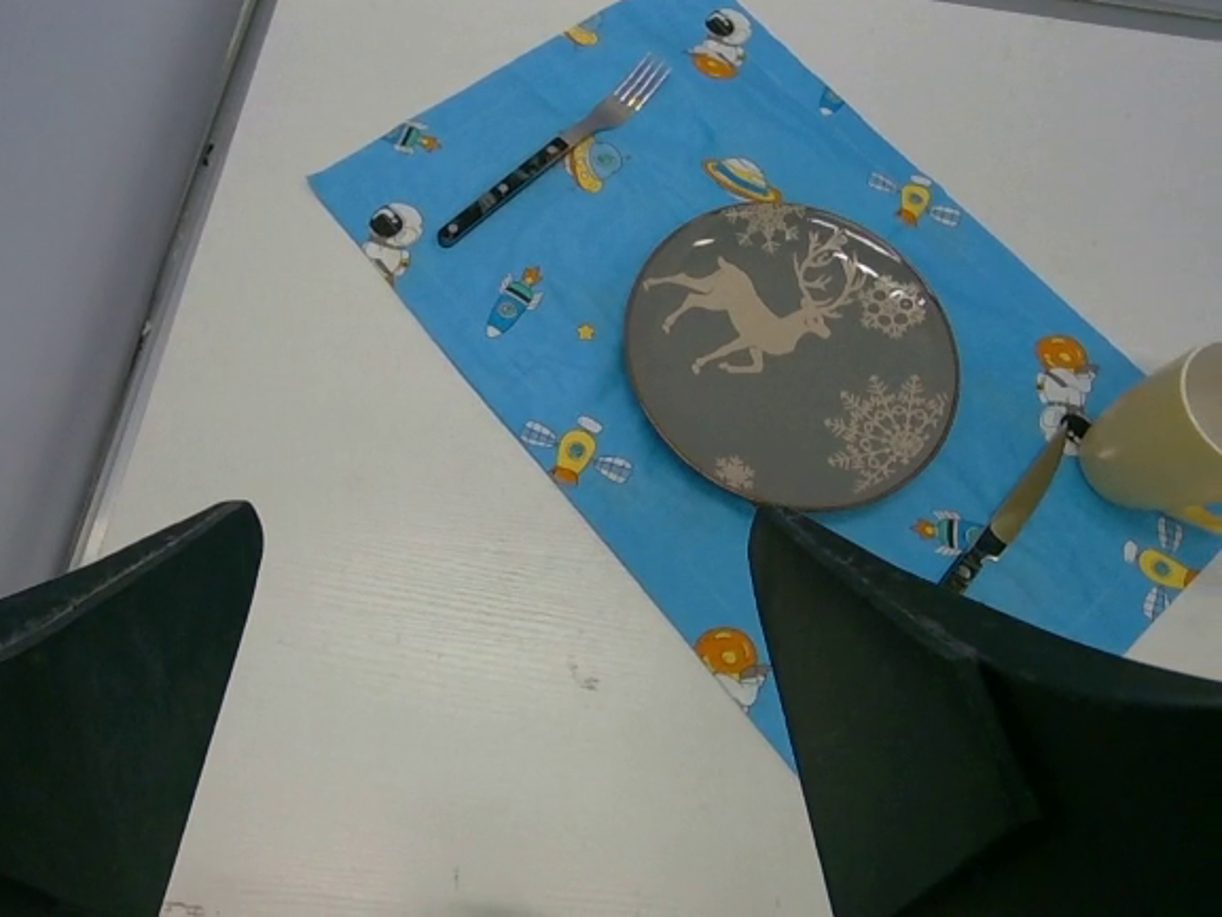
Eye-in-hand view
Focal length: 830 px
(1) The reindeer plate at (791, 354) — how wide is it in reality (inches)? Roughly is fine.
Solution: 8 in
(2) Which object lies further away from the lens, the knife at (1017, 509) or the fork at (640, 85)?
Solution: the fork
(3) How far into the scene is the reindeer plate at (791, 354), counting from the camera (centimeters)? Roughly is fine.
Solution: 53 cm
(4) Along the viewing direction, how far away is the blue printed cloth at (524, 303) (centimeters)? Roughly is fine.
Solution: 53 cm
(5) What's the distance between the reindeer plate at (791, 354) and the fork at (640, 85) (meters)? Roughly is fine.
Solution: 0.23 m
